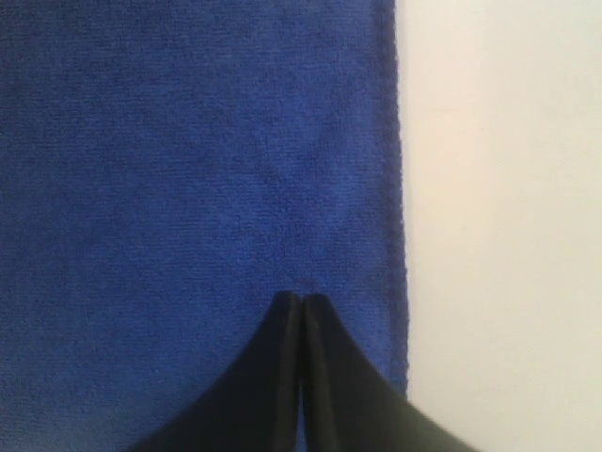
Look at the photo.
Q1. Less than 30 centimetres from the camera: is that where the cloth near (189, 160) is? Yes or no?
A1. Yes.

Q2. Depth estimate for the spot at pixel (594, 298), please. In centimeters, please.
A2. 14.5 centimetres.

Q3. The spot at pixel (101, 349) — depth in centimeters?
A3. 14.4 centimetres.

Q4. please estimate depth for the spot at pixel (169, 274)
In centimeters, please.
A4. 14.4 centimetres.

